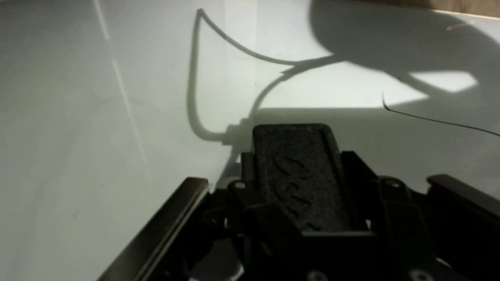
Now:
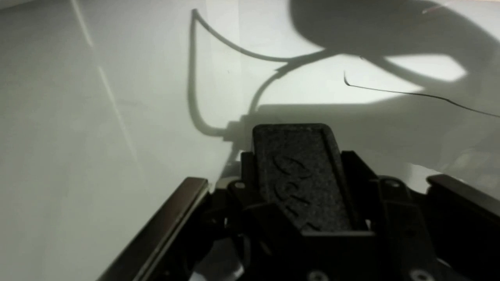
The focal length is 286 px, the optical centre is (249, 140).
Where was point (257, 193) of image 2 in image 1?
on the gripper
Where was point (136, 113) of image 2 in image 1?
[148, 113]
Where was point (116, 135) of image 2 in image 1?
[126, 134]
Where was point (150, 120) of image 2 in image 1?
[162, 121]
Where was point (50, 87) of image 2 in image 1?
[64, 79]
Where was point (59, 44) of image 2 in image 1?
[75, 36]
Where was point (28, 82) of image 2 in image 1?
[41, 73]
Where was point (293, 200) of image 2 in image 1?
moved
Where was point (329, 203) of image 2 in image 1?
moved
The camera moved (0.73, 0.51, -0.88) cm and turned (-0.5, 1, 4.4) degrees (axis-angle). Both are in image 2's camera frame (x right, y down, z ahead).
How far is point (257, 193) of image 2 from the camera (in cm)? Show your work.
Match in image 1: it moves with the camera, so can't triangulate
Estimated depth ≈ 11.5 cm
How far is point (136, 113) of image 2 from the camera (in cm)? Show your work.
Match in image 1: (148, 113)
Lens distortion: small
Without the rotation = (148, 113) rotated by (0.5, -1, -4.4) degrees = (140, 118)
Shift in y = 118 - 113 = 5 px, too small to triangulate
Estimated depth ≈ 26.3 cm
